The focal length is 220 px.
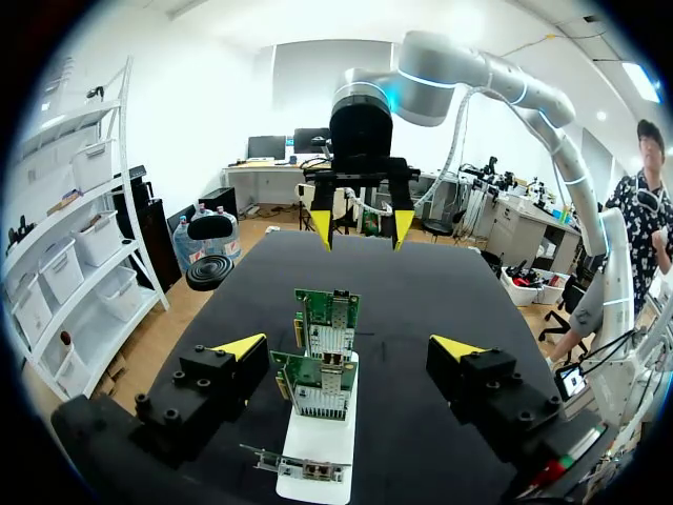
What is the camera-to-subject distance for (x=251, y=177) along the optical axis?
2982 mm

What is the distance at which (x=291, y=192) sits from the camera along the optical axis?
10.028 ft

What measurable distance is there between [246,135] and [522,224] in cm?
351.9

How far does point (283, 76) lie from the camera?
7.408 ft

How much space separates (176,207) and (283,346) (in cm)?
227.5

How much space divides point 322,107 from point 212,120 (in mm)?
1441

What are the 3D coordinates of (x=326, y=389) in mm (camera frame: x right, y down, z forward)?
(-17, 113, 164)

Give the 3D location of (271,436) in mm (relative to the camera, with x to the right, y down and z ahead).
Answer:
(-91, 216, 191)

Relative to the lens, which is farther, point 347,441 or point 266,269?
point 266,269

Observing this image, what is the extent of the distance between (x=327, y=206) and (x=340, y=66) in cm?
311.7

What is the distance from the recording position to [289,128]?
267.6cm

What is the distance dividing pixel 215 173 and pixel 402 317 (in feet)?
9.106

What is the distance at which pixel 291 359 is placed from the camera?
148 mm

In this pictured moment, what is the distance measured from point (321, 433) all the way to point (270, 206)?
133.03 inches

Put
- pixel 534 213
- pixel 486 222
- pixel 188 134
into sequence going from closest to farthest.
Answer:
pixel 534 213
pixel 188 134
pixel 486 222

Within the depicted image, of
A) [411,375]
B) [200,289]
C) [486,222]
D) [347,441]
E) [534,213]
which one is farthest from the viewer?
[486,222]

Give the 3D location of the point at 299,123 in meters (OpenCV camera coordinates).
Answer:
(-0.662, -1.860, 2.627)

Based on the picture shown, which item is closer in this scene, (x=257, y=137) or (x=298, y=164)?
(x=298, y=164)

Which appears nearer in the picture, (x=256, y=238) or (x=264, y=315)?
(x=264, y=315)

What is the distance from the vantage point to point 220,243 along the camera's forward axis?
1.701 meters

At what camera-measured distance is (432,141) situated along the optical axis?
2.494 meters

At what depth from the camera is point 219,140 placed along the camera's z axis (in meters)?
2.129

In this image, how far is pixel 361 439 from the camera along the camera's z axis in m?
0.199
